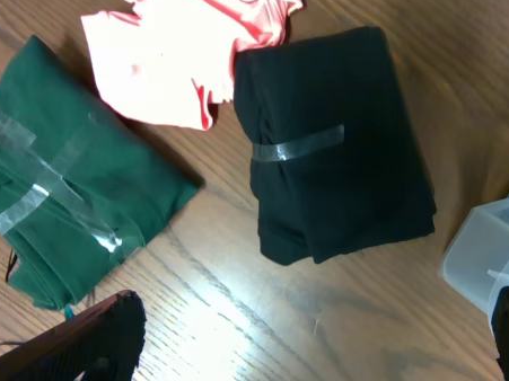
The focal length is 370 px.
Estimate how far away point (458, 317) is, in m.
0.311
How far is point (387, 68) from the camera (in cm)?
29.3
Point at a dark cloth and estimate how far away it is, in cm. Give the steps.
Position in the image: (344, 195)
Edges: (310, 39), (352, 250)
Size in pixels = sqrt((352 - 310)^2 + (250 - 39)^2) = 215 px
Actual size ≈ 16.4 cm
Distance = focal length * actual size / size in pixels = 370 * 16.4 / 215 = 28.2 cm
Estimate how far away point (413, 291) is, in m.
0.312
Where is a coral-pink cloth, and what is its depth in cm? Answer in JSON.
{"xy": [164, 50], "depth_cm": 29.4}
